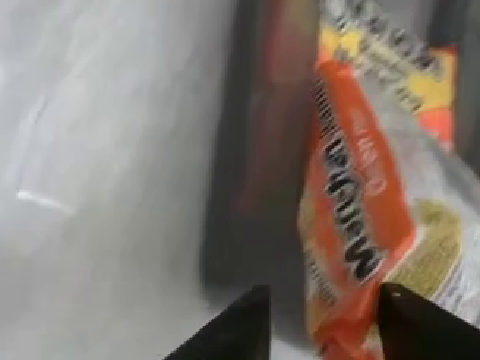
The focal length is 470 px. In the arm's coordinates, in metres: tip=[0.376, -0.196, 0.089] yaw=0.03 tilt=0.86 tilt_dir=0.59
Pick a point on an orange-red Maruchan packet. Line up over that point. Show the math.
Orange-red Maruchan packet: pixel (400, 221)
Going straight down, the gripper lands at: (128, 279)
Error right in the image ≈ 0.023 m
Error up in the image ≈ 0.019 m
Image right, in the arm's axes = (cos(yaw), sin(yaw)) = (cos(0.03), sin(0.03)) = (1.000, 0.030)
Image up, in the arm's axes = (-sin(yaw), cos(yaw)) = (-0.030, 1.000)
Move = error right × image right + error up × image up = 0.023 × (1.000, 0.030) + 0.019 × (-0.030, 1.000) = (0.022, 0.020) m
New position = tip + move = (0.376, -0.196) + (0.022, 0.020) = (0.398, -0.176) m
Distance to move = √(0.022² + 0.020²) = 0.030 m
Already lined up (within 0.02 m)? 0.030 ≥ 0.02, so no
